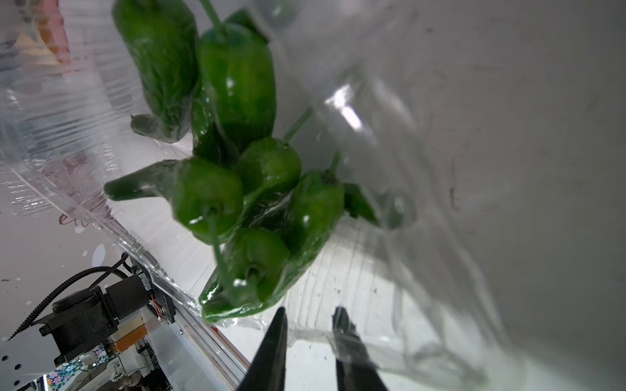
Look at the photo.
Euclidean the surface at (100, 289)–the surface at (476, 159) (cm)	56.1
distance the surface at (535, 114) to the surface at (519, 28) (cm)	2.1
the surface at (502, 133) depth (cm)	6.5
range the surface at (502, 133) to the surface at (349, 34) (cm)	6.0
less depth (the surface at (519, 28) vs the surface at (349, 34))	surface at (519, 28)
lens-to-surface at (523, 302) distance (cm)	7.6
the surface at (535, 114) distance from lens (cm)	6.0
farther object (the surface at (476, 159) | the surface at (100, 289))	surface at (100, 289)
